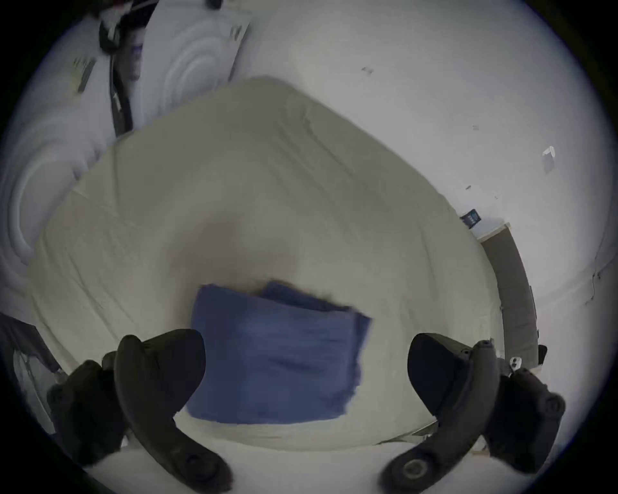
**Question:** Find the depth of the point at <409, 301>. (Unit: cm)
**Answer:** 36.6

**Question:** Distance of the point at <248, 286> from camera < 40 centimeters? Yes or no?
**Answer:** yes

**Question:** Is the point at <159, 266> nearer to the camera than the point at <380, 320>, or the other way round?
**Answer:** point at <159, 266>

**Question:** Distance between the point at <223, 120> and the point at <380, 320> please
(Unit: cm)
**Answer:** 57.2

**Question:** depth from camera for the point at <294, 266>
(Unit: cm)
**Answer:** 28.1

